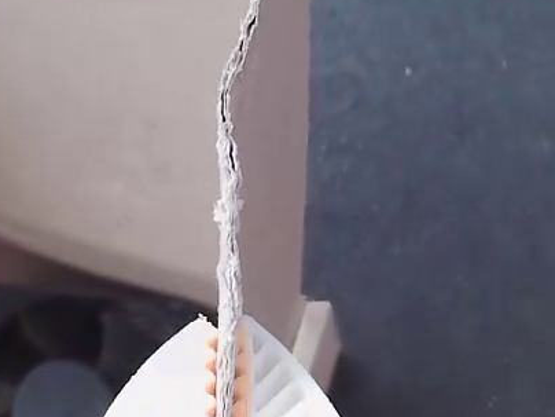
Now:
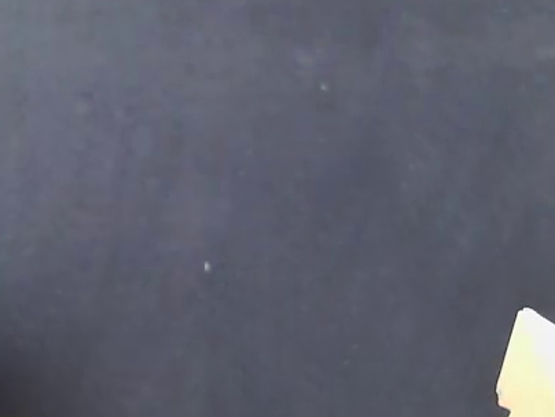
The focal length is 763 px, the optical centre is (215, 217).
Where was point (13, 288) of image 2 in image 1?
[443, 368]
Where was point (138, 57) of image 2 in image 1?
out of view
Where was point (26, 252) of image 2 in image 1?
[466, 323]
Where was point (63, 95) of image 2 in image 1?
[520, 113]
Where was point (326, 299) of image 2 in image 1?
out of view
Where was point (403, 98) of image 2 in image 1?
out of view
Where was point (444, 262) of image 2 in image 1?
out of view
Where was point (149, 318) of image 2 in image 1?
out of view
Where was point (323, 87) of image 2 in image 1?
out of view
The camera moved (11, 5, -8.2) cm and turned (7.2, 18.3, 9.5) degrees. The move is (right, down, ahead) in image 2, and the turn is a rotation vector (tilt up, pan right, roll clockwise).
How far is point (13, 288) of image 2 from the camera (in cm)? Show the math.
Same point in image 1: (443, 368)
Lens distortion: too large to triangulate
Depth ≈ 36.3 cm
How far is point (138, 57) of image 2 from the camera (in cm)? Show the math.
Same point in image 1: out of view, so can't triangulate
Depth ≈ 42.9 cm
